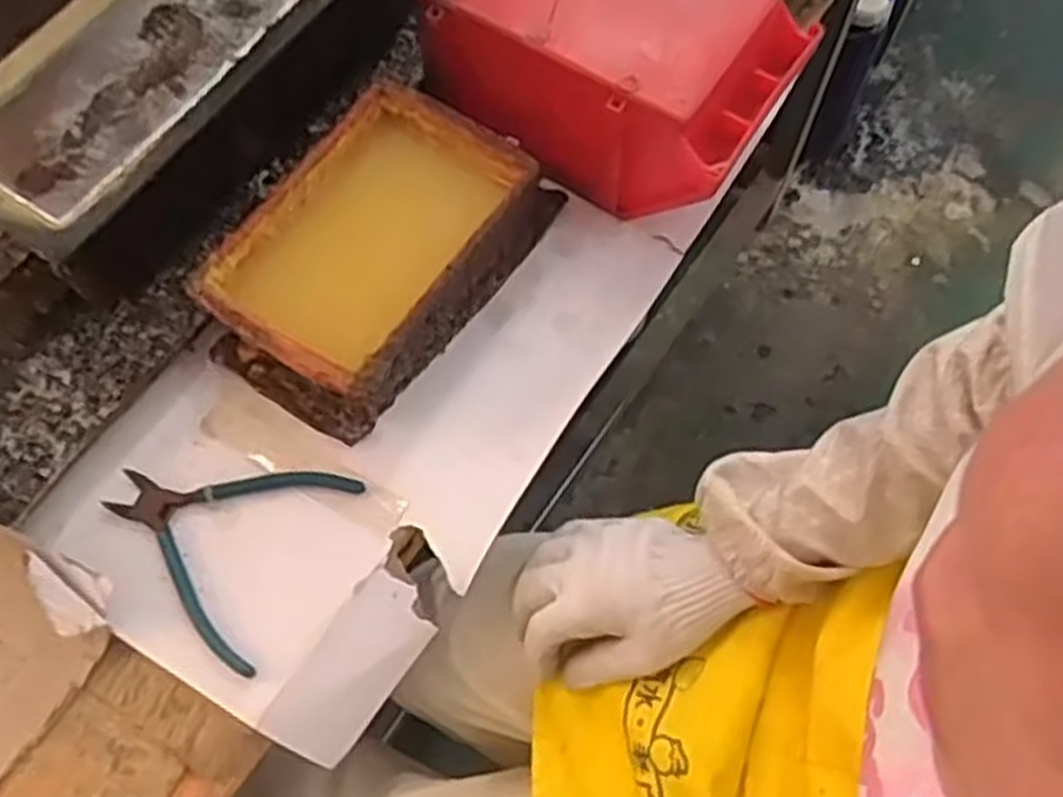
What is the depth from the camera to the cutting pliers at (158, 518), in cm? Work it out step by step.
Edge pixels: (132, 483), (366, 484)
Actual size parallel to the image plane ≈ 14.3 cm
Apparent size = √((366 - 132)² + (484 - 483)²) = 234 px
Focal length ≈ 940 px
Depth = focal length · actual size / apparent size = 940 · 14.3 / 234 = 57.4 cm
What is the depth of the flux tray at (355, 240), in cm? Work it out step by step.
Edge pixels: (481, 125), (250, 385)
Actual size parallel to the image plane ≈ 22.8 cm
Apparent size = √((481 - 250)² + (385 - 125)²) = 348 px
Depth = focal length · actual size / apparent size = 940 · 22.8 / 348 = 61.6 cm
